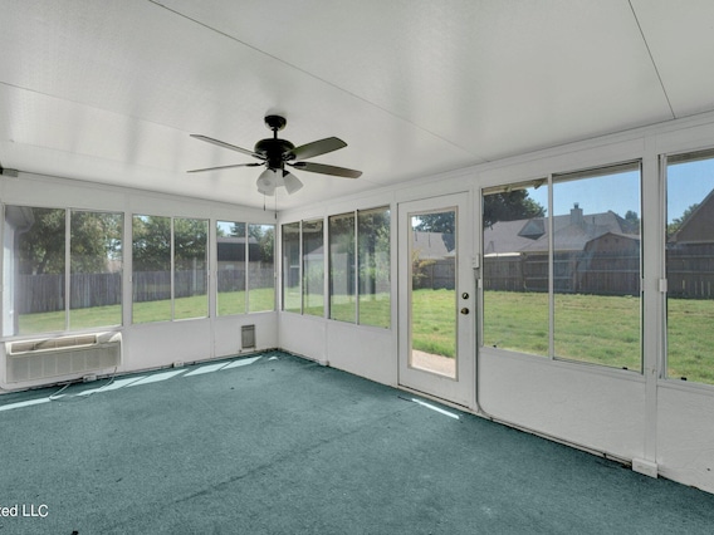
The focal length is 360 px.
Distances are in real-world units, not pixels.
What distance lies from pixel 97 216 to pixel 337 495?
15.2 feet

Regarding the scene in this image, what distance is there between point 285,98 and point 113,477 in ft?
9.27

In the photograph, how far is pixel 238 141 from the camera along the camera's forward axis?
9.75 ft

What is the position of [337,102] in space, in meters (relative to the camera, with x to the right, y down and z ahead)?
(-0.13, -1.07, 2.31)

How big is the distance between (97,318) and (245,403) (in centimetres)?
253

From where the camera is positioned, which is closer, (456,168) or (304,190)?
(456,168)

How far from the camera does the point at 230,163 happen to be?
3.63 meters

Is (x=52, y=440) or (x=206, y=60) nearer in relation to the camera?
(x=206, y=60)

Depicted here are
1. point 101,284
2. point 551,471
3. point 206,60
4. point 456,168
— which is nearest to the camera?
point 206,60

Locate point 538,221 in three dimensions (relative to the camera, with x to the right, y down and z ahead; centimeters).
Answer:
(165, -42, 335)

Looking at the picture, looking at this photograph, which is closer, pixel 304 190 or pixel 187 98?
pixel 187 98

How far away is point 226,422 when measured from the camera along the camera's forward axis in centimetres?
333

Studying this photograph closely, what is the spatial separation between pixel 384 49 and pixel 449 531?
258cm

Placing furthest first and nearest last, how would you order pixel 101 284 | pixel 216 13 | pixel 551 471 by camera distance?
pixel 101 284
pixel 551 471
pixel 216 13

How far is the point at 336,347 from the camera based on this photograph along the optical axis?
5268 mm

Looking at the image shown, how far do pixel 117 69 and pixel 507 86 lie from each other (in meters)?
2.20

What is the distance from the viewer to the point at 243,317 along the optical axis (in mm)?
5965

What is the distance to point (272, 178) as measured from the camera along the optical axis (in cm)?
279

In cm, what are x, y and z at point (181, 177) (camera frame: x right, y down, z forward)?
(-211, -108, 419)

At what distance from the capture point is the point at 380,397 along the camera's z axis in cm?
409

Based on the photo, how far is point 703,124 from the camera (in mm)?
2547

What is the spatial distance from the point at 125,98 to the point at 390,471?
10.2ft

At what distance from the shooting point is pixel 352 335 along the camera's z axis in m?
5.04
